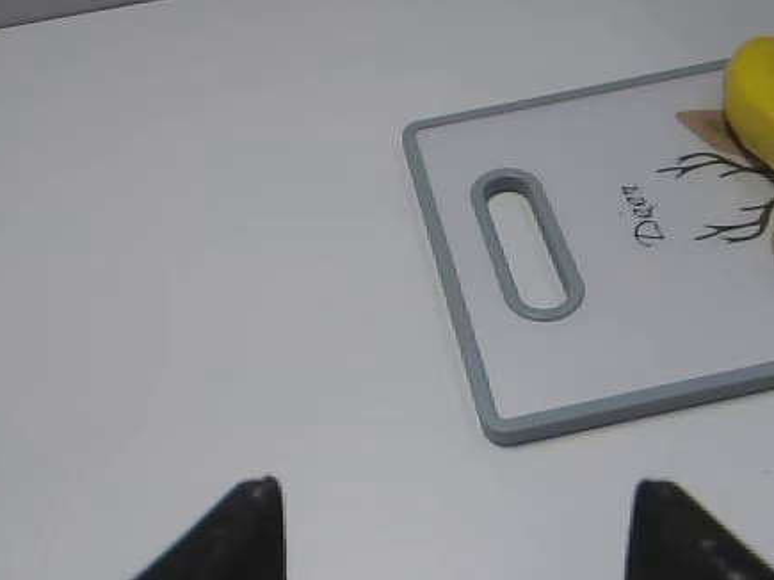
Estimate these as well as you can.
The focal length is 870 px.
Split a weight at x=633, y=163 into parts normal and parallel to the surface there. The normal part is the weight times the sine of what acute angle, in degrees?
approx. 90 degrees
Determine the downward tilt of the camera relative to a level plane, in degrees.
approx. 49 degrees
